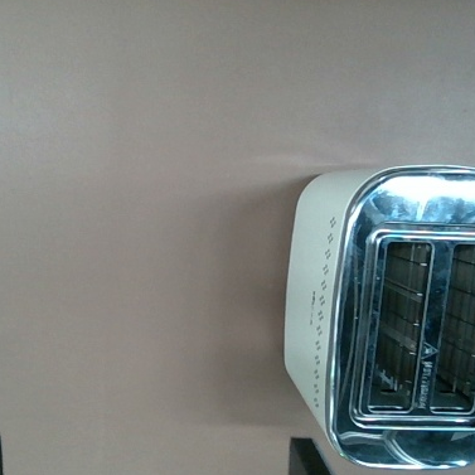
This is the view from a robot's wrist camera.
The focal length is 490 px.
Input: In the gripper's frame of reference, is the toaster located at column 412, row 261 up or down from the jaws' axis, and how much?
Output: You'd move 0.041 m up.
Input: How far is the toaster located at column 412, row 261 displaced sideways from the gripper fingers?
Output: 0.194 m to the right, approximately.
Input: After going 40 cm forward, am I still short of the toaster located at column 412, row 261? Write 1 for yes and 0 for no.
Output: 0
